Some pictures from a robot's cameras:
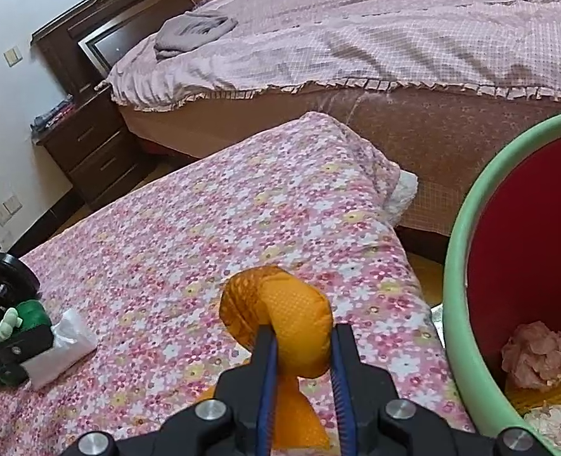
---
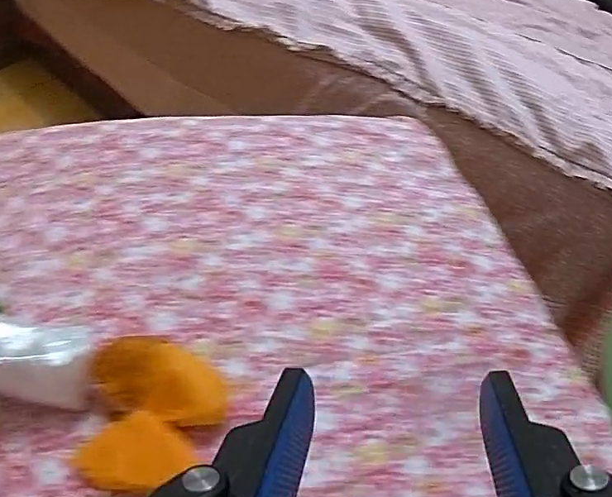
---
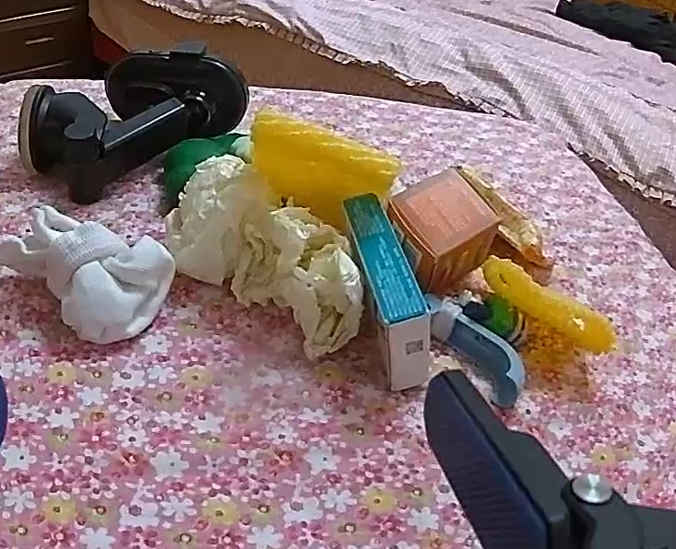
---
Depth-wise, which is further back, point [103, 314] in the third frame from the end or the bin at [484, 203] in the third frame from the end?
point [103, 314] in the third frame from the end
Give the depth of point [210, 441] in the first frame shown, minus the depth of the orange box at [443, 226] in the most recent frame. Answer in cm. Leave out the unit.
-22.3
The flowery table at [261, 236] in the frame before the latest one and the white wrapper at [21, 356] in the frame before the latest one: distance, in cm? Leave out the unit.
15.0
